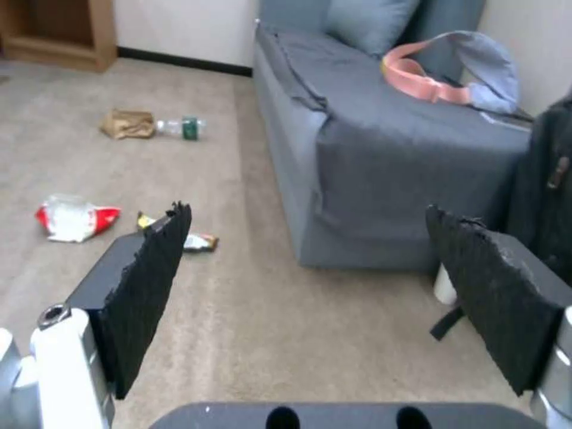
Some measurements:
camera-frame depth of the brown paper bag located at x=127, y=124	105.1 centimetres.
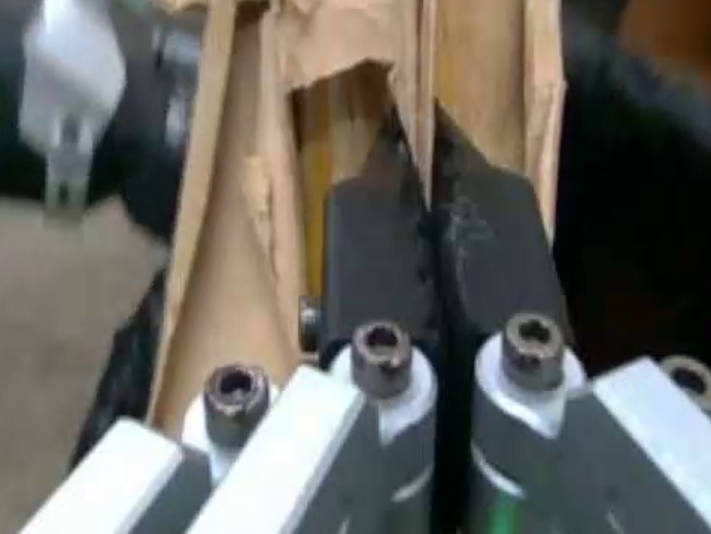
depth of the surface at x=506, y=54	15.9 centimetres.
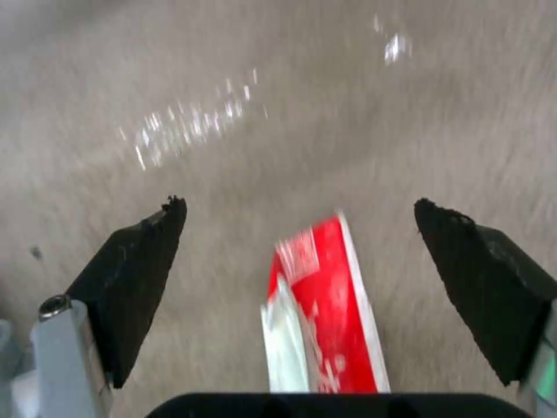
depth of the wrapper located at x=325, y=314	23.2 centimetres.
